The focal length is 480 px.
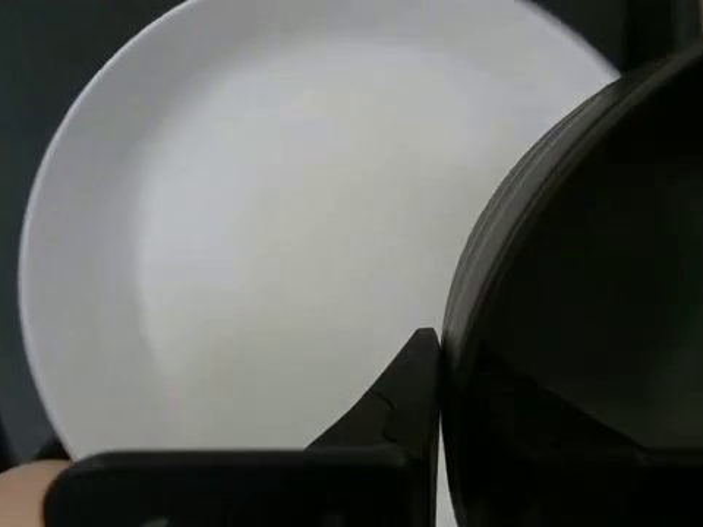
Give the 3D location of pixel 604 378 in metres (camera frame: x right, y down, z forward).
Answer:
(0.072, 0.033, 0.128)

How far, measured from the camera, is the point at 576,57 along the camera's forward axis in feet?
0.567

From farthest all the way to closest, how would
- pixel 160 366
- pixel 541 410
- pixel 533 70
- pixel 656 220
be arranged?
pixel 160 366
pixel 533 70
pixel 656 220
pixel 541 410

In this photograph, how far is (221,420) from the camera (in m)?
0.237

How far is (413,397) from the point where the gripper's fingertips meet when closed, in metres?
0.038

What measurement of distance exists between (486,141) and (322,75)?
0.079 m

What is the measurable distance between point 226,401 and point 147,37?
16.3 cm

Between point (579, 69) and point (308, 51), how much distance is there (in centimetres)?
11.1

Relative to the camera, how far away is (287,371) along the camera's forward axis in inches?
9.33

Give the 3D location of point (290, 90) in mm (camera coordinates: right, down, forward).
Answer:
(-26, -77, 214)

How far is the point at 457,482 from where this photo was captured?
0.277 feet

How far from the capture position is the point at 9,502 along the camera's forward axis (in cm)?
21.7

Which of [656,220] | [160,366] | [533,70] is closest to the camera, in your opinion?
[656,220]

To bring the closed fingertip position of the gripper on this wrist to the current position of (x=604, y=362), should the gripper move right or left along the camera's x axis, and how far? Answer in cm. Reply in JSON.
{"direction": "right", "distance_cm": 5.0}

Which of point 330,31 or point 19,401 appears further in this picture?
point 19,401

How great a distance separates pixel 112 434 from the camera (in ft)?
0.726

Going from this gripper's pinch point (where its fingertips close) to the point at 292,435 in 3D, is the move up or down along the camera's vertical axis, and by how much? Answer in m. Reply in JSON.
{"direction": "down", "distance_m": 0.065}

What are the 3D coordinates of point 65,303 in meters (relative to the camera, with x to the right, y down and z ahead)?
(-0.122, 0.017, 0.215)

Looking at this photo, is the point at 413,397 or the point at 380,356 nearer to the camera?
the point at 413,397

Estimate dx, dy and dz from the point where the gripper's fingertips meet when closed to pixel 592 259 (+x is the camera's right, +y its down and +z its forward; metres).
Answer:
(0.044, -0.021, 0.015)

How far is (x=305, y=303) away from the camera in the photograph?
234 mm

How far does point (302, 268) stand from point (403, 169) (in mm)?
67

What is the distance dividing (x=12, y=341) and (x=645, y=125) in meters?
0.289

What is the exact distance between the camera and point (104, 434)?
0.725 feet

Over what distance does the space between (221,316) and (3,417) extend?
4.93 inches

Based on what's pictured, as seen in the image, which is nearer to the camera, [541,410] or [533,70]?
[541,410]

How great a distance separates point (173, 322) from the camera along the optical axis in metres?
0.232
